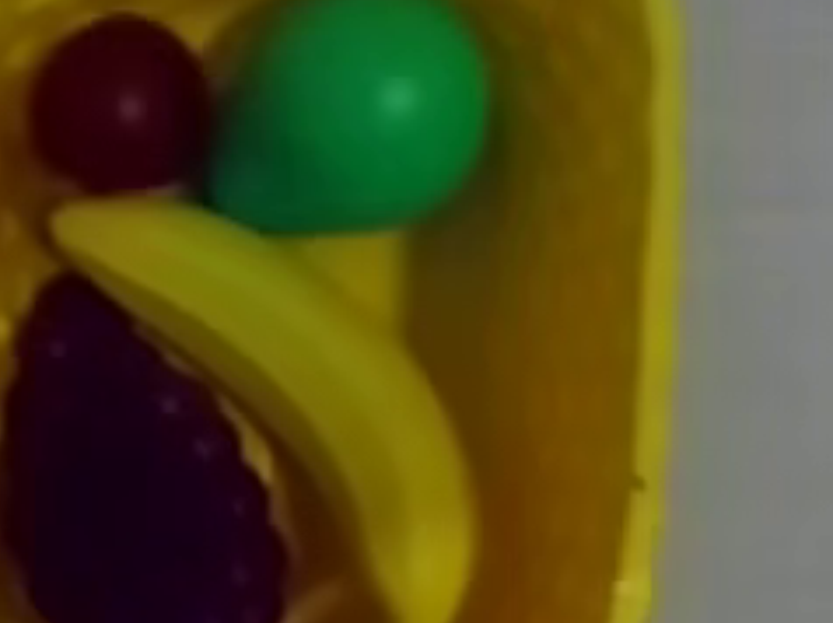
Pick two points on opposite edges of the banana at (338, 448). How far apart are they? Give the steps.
True size ≈ 13.0 cm
Opposite edges: (165, 204), (457, 615)
Apparent size = √((457 − 165)² + (615 − 204)²) = 504 px
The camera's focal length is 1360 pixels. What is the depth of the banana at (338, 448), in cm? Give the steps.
Depth = focal length × true size ÷ apparent size = 1360 × 13.0 ÷ 504 = 35.1 cm
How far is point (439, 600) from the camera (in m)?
0.321
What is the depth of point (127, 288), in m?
0.351
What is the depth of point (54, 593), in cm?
34.2
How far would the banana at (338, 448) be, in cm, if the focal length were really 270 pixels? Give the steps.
Depth = focal length × true size ÷ apparent size = 270 × 13.0 ÷ 504 = 7.0 cm
